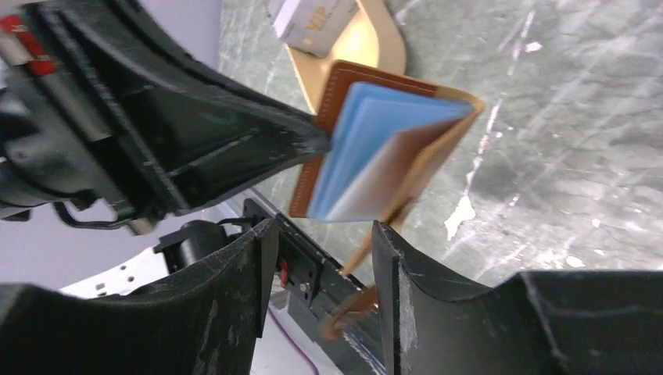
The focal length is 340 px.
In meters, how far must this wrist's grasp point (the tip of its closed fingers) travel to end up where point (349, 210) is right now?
0.047

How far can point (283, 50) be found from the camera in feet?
1.438

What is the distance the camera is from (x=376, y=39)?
263 mm

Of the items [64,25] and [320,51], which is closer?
[64,25]

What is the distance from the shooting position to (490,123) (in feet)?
0.811

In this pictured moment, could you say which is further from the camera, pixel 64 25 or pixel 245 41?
pixel 245 41

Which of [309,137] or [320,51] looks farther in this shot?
[320,51]

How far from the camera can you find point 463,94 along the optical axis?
175 mm

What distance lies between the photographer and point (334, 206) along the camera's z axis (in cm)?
19.5

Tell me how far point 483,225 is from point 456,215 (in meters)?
0.023

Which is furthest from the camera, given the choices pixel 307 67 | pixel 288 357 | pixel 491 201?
pixel 288 357

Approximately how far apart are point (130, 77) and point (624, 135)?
0.840 feet

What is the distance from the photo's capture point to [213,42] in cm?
59.0

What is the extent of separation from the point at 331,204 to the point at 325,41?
0.226 meters

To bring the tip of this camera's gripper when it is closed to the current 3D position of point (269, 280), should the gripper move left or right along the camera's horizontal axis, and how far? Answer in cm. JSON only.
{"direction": "left", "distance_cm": 2.1}

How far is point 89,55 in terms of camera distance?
131 millimetres

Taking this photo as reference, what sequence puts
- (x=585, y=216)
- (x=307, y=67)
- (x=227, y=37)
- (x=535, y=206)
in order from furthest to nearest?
(x=227, y=37) > (x=307, y=67) > (x=535, y=206) > (x=585, y=216)

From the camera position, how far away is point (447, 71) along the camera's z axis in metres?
0.269

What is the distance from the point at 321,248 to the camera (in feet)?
1.403

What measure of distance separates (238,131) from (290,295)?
362 millimetres

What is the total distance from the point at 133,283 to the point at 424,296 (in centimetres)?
39.0

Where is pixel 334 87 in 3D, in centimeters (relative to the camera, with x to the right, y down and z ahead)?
(-0.2, -4.8, 16.4)

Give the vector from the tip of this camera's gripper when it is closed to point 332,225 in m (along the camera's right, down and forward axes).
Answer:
(0.000, 0.028, 0.251)

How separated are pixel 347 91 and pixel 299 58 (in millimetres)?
215

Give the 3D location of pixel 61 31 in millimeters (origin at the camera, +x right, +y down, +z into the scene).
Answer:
(-102, -57, 124)

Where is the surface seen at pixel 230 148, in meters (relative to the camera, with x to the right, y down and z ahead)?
(-0.054, -0.018, 0.169)

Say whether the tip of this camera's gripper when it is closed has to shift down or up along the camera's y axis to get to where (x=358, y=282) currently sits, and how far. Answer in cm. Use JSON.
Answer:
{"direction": "down", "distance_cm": 8.9}
